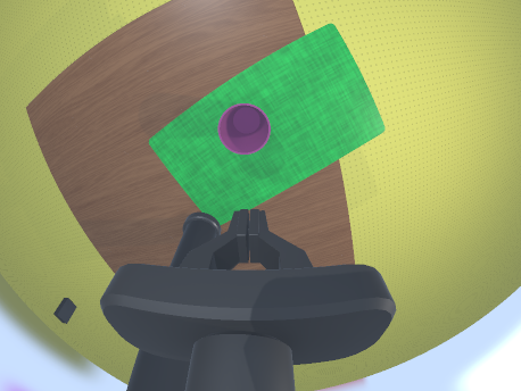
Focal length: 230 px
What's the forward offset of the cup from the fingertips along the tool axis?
Roughly 305 millimetres.
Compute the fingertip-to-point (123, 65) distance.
Roughly 440 millimetres.
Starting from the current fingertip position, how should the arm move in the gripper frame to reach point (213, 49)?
Left 81 millimetres, then up 155 millimetres, then forward 312 millimetres.
